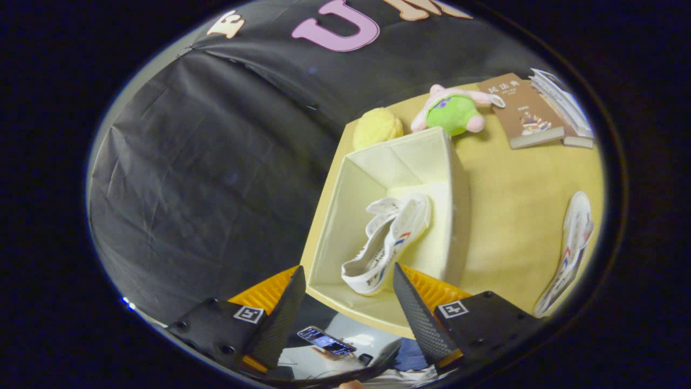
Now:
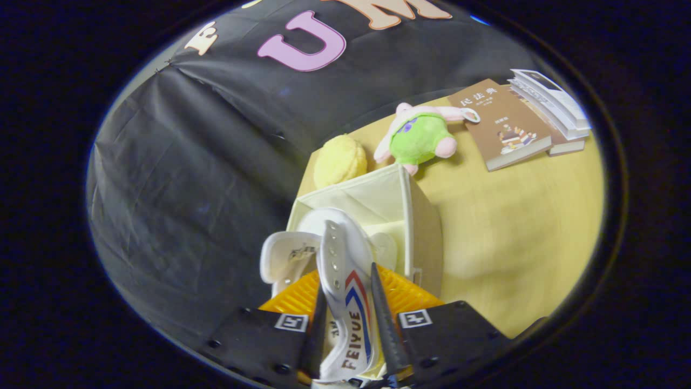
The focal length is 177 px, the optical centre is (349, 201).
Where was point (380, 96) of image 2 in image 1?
[413, 78]
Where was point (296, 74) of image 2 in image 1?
[332, 54]
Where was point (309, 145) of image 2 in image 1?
[345, 117]
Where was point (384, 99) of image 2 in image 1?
[417, 81]
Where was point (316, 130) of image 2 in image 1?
[351, 104]
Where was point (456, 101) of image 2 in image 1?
[484, 88]
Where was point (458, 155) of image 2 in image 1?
[486, 133]
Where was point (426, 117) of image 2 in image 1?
[458, 97]
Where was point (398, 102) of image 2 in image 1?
[432, 84]
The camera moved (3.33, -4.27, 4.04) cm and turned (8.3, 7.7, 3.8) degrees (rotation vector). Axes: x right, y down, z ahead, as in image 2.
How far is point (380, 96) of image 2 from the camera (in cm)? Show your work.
Match in image 1: (413, 78)
Lens distortion: too large to triangulate
Depth ~ 59.4 cm
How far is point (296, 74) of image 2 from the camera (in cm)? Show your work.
Match in image 1: (332, 54)
Lens distortion: too large to triangulate
Depth ~ 52.1 cm
